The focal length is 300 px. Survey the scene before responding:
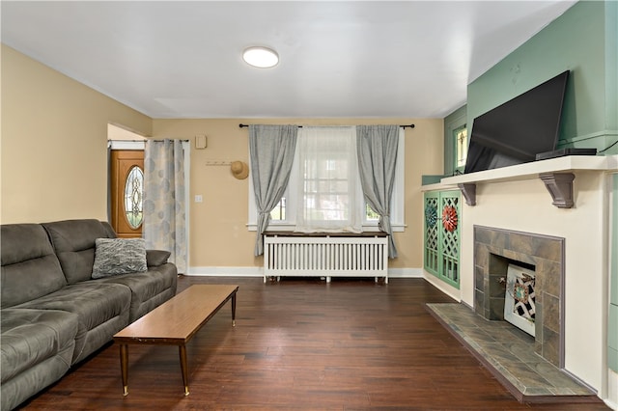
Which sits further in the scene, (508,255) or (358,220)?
(358,220)

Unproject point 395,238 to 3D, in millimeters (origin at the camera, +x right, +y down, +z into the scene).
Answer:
(1361, 525, 4785)

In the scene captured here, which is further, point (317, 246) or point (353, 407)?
point (317, 246)

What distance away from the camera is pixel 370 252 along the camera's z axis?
4.53 metres

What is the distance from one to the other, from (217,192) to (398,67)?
10.5 feet

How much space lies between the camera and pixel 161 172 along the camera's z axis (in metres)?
4.77

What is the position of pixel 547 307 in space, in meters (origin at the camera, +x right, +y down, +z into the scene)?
(1.70, 0.72, 2.16)

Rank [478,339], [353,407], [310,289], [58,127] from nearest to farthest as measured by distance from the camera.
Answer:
[353,407], [478,339], [58,127], [310,289]

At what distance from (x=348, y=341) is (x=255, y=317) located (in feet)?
3.35

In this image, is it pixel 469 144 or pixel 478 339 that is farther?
pixel 469 144

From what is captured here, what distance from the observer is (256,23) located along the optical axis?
2.22 m

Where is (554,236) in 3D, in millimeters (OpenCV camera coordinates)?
(1715, 219, 2121)

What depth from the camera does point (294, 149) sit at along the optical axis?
15.4 ft

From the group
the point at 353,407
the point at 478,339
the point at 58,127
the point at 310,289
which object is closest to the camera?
the point at 353,407

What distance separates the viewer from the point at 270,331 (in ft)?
9.10

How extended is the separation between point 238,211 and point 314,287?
170cm

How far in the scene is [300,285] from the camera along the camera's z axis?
4367 mm

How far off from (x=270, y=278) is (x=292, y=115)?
250cm

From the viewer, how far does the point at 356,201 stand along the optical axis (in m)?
4.71

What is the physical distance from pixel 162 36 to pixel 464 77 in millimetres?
2921

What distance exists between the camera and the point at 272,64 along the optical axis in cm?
281

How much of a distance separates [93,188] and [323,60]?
300 cm

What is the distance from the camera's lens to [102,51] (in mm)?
2660
